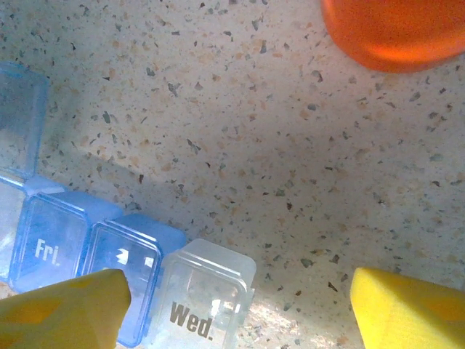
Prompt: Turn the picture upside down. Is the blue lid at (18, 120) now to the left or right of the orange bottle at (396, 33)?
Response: right

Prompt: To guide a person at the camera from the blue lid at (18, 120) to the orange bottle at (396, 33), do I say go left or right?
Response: right

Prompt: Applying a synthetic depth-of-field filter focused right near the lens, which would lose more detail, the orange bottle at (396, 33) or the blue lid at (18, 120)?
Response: the blue lid

